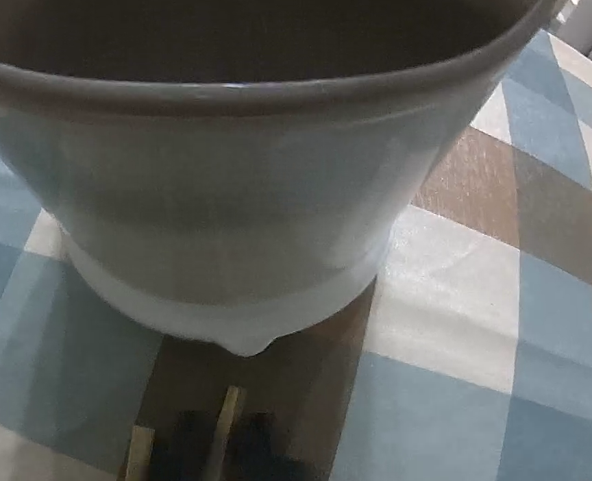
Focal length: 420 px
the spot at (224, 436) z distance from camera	0.115 meters.
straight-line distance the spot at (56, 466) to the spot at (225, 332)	0.070 meters.
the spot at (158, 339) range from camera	0.125 meters.
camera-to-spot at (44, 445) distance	0.103 meters.
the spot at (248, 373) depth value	0.125 meters.
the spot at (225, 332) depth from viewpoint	0.122 meters.
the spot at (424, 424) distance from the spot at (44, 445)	0.125 meters.
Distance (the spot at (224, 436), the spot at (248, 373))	0.021 meters.
